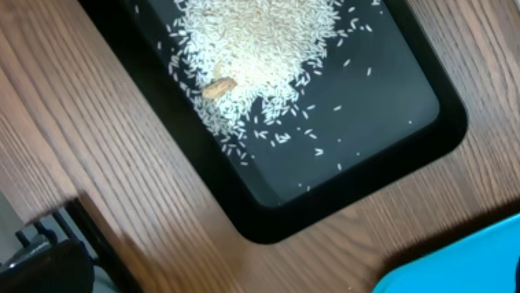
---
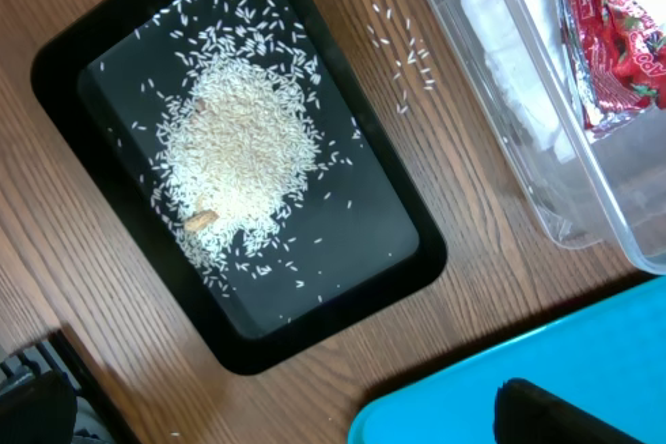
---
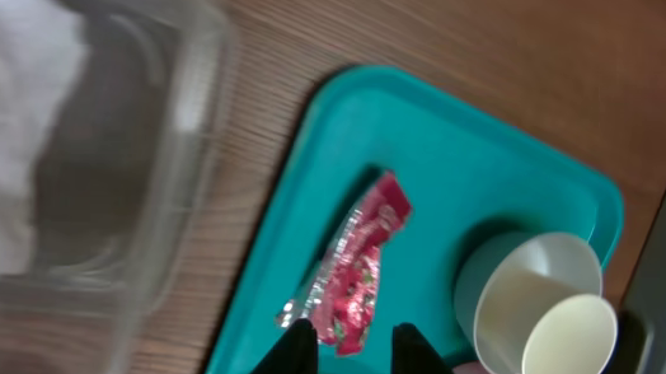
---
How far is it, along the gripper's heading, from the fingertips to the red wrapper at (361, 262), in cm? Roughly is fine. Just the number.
16

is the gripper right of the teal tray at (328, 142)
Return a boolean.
true

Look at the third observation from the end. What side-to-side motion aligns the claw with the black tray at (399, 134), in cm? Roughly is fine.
right: 7

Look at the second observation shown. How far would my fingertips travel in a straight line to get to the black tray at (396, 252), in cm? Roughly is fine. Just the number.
27

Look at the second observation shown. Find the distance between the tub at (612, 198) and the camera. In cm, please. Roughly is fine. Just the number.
23

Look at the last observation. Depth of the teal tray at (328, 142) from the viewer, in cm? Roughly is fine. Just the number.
27

